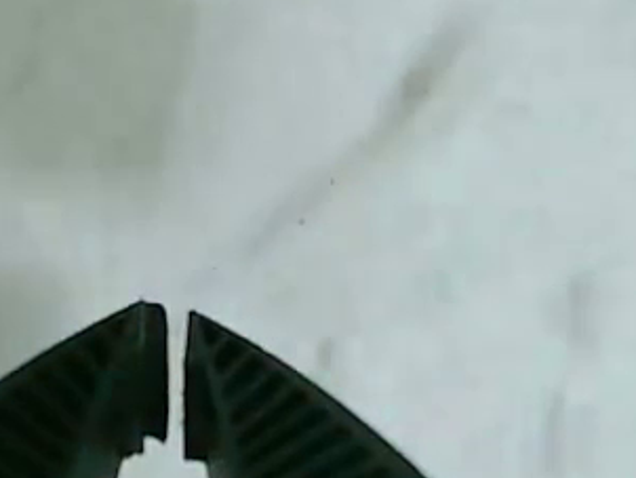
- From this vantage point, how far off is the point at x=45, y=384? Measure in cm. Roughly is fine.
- about 11 cm
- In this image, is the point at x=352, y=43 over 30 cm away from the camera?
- no
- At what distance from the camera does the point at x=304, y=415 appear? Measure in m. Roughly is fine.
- about 0.11 m
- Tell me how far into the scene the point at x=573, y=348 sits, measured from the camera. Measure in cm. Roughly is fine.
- about 16 cm
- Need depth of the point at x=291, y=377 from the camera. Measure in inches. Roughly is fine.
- about 5 in
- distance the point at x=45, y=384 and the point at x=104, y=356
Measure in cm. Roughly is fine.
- about 1 cm
